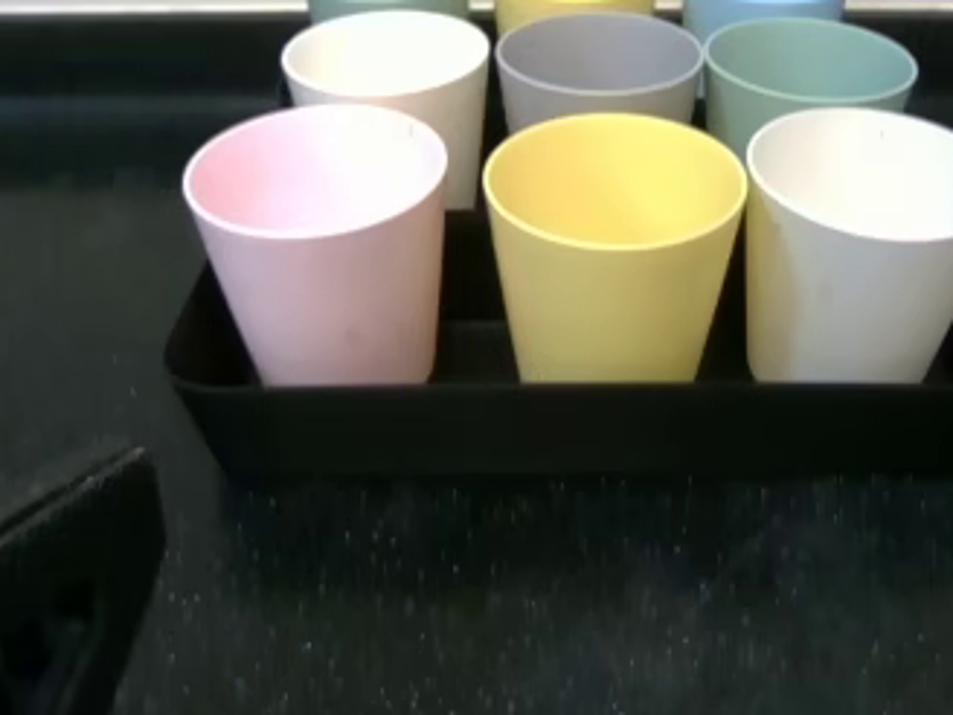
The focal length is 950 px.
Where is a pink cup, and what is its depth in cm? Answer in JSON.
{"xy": [318, 178], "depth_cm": 30.6}
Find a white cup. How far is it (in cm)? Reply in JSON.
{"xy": [878, 199], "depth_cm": 30.1}
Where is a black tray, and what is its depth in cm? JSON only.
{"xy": [466, 425], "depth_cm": 27.2}
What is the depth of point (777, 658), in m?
0.24
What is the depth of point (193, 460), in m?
0.30
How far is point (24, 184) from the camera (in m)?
0.44
